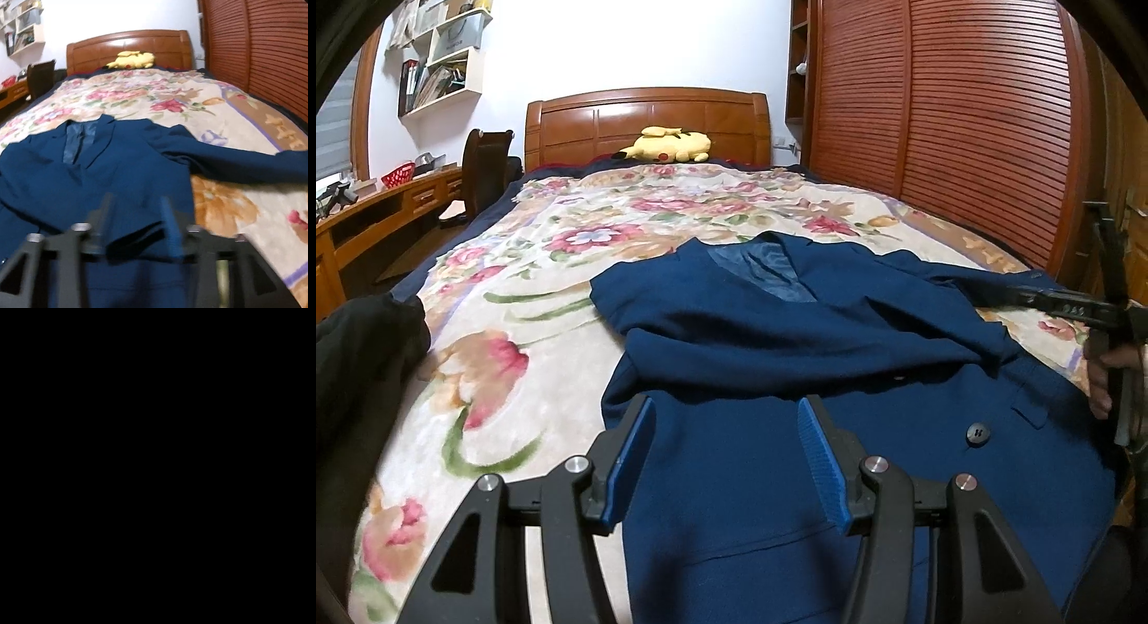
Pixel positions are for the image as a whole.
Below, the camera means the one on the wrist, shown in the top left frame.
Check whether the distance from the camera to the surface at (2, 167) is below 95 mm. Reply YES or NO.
NO
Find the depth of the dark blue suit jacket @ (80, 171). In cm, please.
The camera is 27.3 cm from the dark blue suit jacket @ (80, 171).
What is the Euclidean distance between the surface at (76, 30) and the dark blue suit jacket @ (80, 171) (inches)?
approx 79.9 in
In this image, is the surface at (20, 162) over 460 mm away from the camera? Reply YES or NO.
NO
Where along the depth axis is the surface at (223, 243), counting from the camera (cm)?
I'd estimate 6.4 cm.
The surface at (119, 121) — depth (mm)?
It's 410 mm away.
